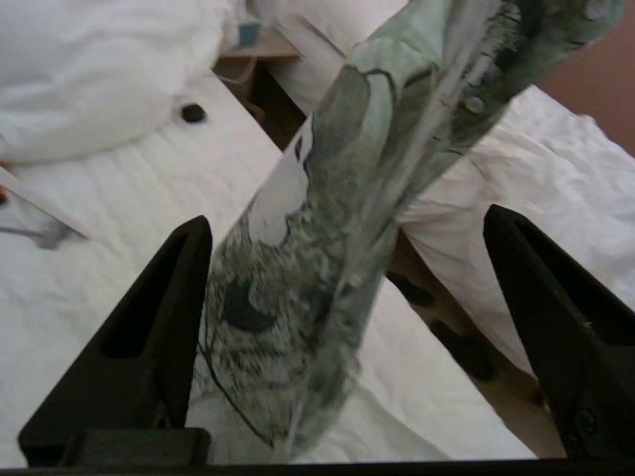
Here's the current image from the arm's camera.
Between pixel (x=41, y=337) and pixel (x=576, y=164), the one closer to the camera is pixel (x=41, y=337).
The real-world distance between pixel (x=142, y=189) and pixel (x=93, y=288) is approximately 10 in.
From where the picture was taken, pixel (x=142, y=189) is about 34 in away.
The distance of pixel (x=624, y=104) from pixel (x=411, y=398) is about 96 in.
